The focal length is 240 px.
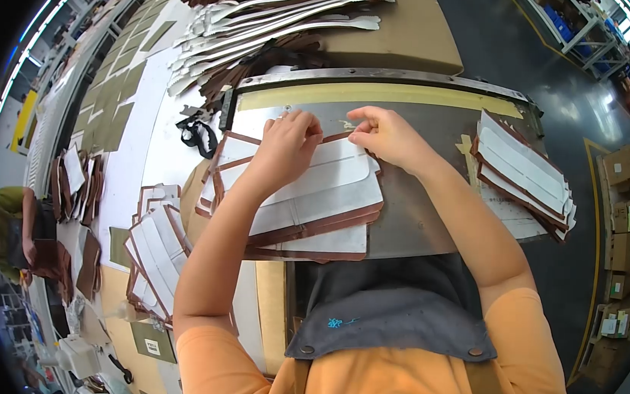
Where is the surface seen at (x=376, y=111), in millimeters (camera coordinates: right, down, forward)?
(76, -108, 273)

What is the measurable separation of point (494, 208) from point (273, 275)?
413 millimetres

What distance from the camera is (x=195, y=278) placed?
0.785 ft

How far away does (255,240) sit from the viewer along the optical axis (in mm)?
325

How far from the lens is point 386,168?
32.6cm

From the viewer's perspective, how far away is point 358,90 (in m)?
0.352

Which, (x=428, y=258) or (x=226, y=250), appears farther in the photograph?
(x=428, y=258)

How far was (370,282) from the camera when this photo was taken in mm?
462

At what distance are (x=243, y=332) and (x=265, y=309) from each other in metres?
0.082

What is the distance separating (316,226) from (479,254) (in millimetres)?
218

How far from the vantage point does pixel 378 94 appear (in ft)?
1.140

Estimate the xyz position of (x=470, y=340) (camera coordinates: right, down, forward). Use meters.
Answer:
(0.151, 0.141, 0.160)

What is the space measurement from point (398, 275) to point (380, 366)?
12.99 inches

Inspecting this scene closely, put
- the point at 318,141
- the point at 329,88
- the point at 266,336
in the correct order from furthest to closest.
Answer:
the point at 266,336 > the point at 329,88 > the point at 318,141

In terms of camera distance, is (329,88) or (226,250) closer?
(226,250)

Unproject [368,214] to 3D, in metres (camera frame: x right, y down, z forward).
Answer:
(0.070, 0.023, 0.304)

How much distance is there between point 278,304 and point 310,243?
19.6 cm

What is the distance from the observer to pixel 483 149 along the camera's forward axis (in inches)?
10.86

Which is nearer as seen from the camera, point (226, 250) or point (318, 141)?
point (226, 250)

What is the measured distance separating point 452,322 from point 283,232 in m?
0.243

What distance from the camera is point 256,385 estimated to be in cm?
16.9

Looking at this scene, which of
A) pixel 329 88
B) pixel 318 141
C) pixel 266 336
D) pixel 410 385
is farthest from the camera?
pixel 266 336

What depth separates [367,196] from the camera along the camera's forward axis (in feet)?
1.009
